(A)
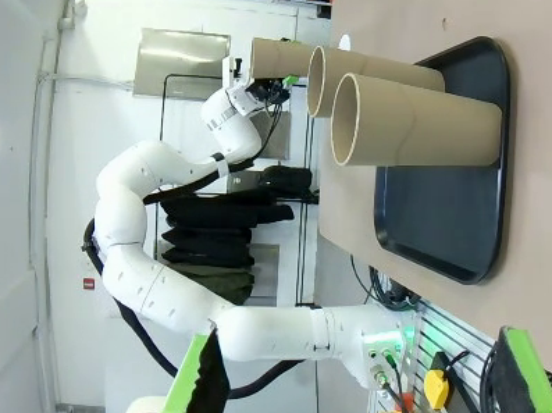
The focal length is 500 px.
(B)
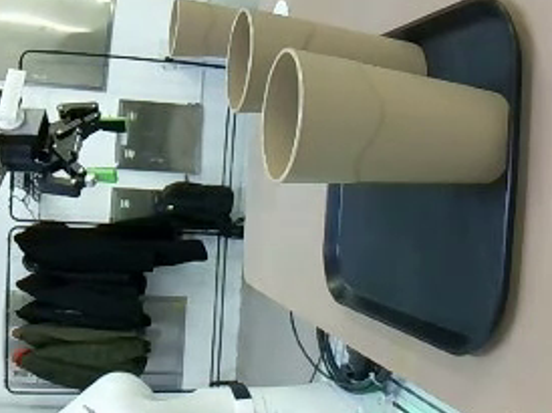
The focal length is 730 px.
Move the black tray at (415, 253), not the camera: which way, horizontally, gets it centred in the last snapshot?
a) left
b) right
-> a
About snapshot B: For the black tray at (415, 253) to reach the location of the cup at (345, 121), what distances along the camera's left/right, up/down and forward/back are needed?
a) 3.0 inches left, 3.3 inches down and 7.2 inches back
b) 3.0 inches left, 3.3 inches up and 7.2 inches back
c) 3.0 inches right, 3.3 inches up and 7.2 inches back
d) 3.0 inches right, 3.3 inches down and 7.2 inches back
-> b
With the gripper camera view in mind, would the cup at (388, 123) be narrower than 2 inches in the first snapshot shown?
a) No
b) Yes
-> a
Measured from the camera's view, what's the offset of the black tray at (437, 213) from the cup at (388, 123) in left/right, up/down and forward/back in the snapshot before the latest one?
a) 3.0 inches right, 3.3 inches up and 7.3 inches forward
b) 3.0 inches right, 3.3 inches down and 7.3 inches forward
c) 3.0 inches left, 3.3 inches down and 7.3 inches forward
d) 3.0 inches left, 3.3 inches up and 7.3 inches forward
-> b
